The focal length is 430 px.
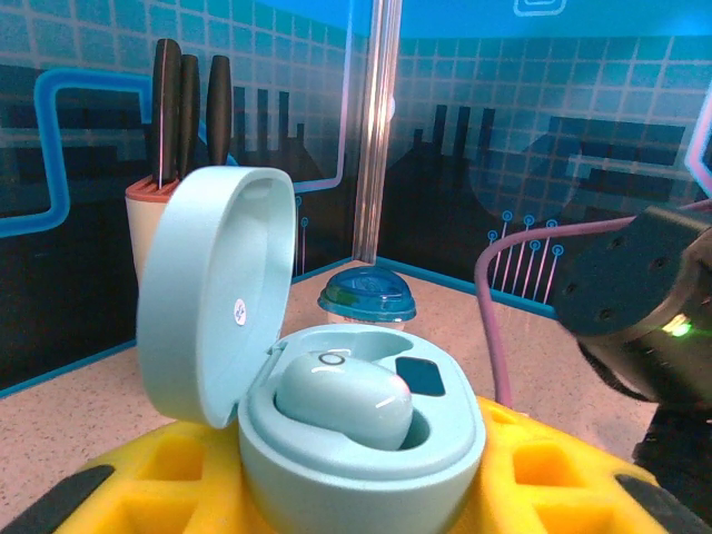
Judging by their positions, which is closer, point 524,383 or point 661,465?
point 661,465

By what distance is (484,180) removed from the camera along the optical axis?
750mm

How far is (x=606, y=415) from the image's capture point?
17.62 inches

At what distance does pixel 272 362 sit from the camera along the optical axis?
0.258 ft

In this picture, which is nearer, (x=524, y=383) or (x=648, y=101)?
(x=524, y=383)

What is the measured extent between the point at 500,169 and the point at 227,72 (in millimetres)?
491

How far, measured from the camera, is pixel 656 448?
19.3 cm

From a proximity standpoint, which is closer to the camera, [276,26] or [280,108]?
[276,26]

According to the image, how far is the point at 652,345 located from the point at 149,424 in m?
0.387

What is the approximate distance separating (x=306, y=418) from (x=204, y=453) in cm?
1.7

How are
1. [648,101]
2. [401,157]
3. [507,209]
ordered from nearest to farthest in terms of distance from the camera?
[648,101], [507,209], [401,157]

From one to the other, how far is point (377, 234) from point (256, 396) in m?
0.836

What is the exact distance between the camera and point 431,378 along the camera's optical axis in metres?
0.078

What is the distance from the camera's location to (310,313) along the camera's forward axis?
2.036ft

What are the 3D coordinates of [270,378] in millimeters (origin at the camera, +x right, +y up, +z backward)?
(-14, -19, -72)

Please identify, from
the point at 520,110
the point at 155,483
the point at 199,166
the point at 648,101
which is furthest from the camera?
the point at 520,110

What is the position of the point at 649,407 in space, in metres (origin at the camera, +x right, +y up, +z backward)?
(0.319, -0.154, -0.466)

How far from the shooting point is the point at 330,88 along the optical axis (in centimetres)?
72.6

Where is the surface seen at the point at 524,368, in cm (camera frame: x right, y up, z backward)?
(20.4, -12.4, -52.1)

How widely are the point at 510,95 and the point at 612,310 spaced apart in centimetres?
62.1

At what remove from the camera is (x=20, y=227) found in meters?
0.413

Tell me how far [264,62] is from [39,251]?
1.221 feet

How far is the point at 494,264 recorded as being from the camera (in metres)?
0.772
